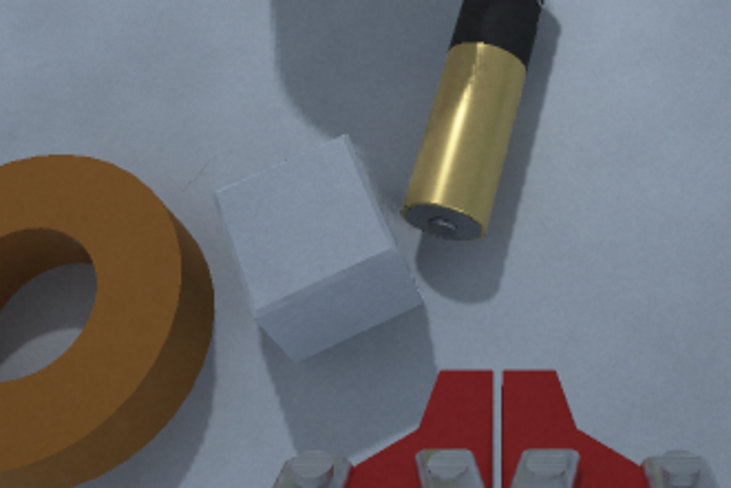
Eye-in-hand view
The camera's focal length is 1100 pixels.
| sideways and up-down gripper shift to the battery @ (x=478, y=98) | left 0.004m / up 0.014m |
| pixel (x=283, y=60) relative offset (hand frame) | left 0.052m / up 0.011m / forward 0.129m |
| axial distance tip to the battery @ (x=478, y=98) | 0.094m |
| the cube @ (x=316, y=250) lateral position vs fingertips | left 0.034m |
